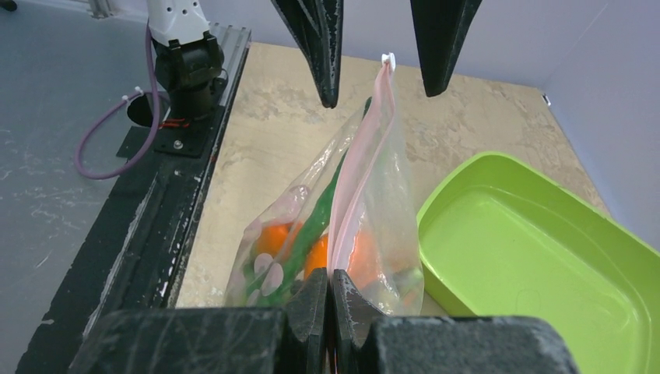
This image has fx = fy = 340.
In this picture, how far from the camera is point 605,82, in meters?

Roughly 0.681 meters from the viewpoint.

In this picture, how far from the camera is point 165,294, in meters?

Roughly 0.397 meters from the viewpoint.

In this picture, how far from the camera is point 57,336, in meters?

Roughly 0.348 meters from the viewpoint.

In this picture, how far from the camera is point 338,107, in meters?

Roughly 0.663 meters from the viewpoint.

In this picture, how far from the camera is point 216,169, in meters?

Roughly 0.522 meters from the viewpoint.

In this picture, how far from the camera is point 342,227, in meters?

Roughly 0.160 meters from the viewpoint.

